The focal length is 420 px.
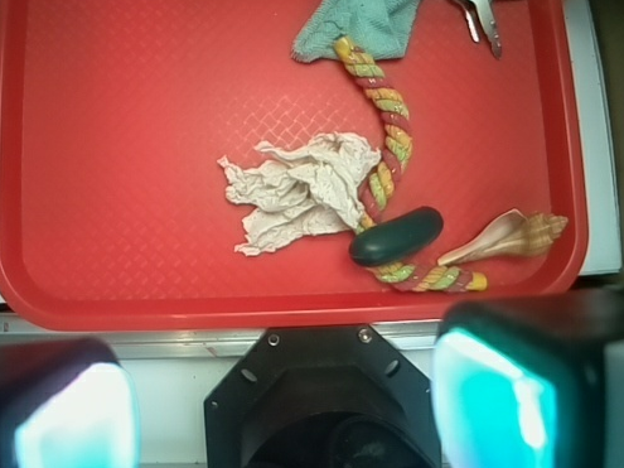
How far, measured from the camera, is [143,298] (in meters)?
0.27

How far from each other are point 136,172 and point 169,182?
2.4cm

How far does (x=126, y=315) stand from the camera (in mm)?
262

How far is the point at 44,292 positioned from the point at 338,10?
0.28 meters

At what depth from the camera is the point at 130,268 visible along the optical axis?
0.27 meters

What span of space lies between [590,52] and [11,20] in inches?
17.14

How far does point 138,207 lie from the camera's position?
10.83 inches

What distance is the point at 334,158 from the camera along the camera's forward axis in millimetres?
266

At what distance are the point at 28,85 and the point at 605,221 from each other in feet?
1.44

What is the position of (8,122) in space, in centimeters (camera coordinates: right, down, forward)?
(-20.7, -7.5, 26.0)

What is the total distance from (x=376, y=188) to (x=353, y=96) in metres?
0.07

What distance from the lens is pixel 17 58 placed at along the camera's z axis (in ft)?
0.87

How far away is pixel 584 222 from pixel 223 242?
9.77 inches

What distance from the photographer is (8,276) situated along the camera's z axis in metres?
0.26

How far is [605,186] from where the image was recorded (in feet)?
1.04

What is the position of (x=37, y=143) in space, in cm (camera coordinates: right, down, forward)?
(-19.0, -6.3, 26.9)

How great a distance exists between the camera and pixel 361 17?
0.27 metres

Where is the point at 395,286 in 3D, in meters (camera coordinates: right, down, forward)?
(0.056, 0.036, 0.285)
